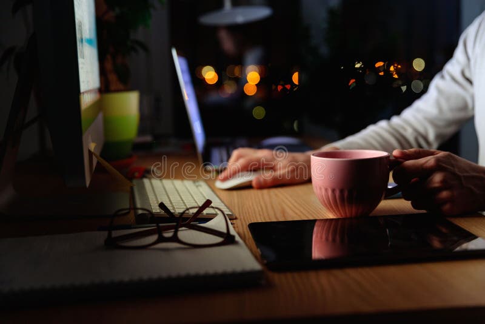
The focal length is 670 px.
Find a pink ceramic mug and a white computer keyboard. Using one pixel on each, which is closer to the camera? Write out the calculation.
Pink ceramic mug: at (351, 180), depth ≈ 79.9 cm
White computer keyboard: at (176, 196), depth ≈ 93.3 cm
Depths: 79.9 < 93.3
Closer: pink ceramic mug
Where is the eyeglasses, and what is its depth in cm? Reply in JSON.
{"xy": [173, 230], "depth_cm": 75.6}
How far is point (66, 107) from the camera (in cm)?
75.6
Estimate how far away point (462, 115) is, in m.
1.206
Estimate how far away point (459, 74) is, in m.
1.194
